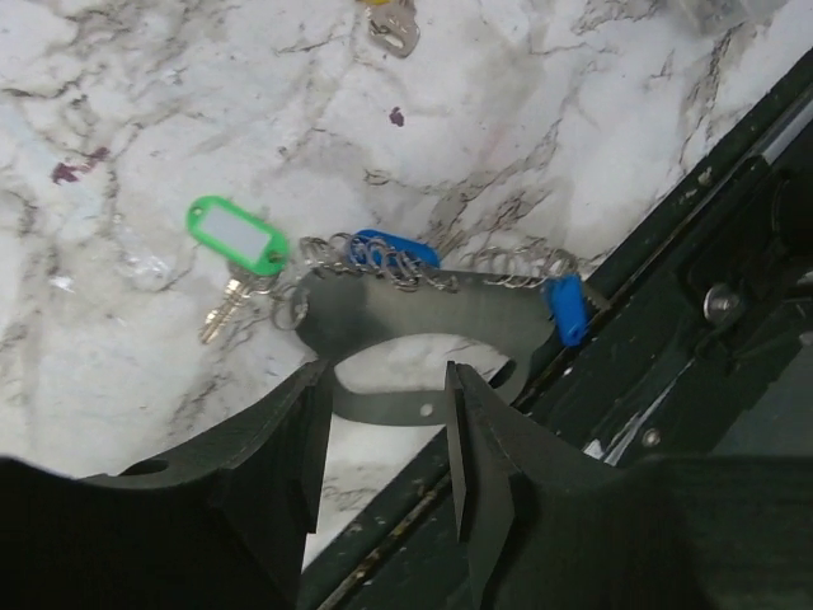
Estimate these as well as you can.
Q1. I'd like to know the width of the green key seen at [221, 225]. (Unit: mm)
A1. 23

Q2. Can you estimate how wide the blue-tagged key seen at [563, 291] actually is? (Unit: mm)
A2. 20

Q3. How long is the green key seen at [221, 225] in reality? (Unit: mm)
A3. 48

